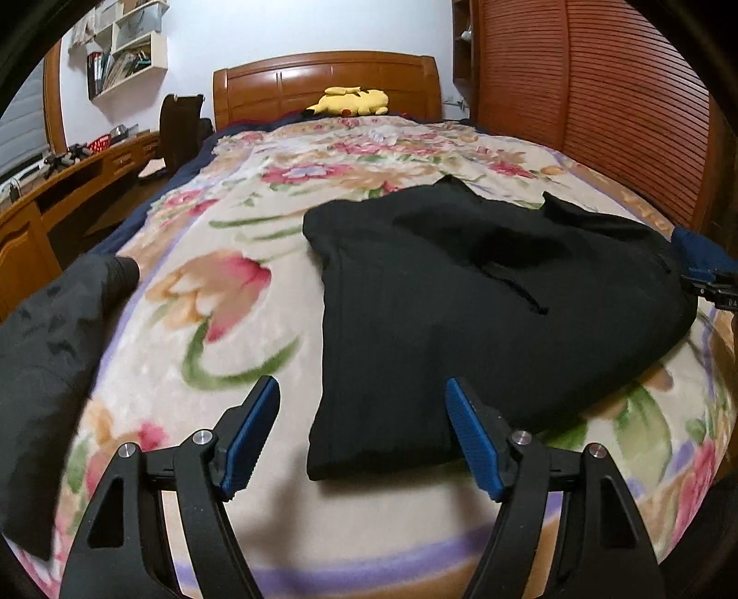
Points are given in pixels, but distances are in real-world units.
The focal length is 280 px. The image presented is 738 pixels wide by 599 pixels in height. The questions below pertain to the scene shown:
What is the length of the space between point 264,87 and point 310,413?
5.982 ft

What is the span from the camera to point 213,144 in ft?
3.582

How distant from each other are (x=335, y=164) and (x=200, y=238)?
0.400 meters

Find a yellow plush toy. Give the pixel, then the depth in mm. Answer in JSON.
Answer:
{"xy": [351, 102], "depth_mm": 1236}

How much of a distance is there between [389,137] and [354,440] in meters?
1.112

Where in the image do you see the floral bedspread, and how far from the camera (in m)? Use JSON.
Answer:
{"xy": [222, 295], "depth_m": 0.248}

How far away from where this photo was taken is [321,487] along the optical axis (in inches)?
4.72

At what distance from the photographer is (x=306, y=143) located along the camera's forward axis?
2.978 ft

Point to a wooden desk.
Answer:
[60, 184]

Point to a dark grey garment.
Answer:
[51,350]

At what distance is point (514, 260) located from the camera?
210mm

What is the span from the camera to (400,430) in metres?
0.110

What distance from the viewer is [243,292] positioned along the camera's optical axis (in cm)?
25.1

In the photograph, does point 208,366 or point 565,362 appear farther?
point 208,366

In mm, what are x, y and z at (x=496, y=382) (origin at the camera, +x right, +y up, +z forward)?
(63, -34, 120)

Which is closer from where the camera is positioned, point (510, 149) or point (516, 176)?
point (516, 176)

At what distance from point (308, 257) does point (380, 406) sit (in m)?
0.210

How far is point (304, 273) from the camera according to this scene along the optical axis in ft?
0.887

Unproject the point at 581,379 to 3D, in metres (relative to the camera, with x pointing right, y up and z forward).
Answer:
(0.115, -0.037, 0.112)

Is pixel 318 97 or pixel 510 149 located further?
pixel 318 97

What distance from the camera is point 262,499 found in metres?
0.113
